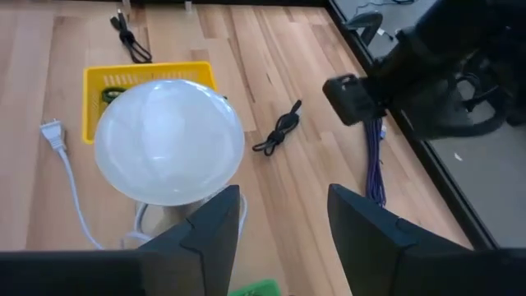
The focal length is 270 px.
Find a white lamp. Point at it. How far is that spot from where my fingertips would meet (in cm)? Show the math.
Where the fingertips would meet: pixel (287, 194), depth ≈ 10.9 cm
White lamp: pixel (168, 141), depth ≈ 16.5 cm
Ahead = object depth − fingertip depth = 16.5 − 10.9 = 5.6 cm
Right of the fingertips ≈ -6.8 cm
Down from the fingertips ≈ -2.4 cm
Total distance = √(ahead² + right² + down²) = √(5.6² + (-6.8)² + (-2.4)²) = 9.1 cm
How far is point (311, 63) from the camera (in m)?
0.500
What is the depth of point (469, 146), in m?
1.771
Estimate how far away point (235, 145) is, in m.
0.177
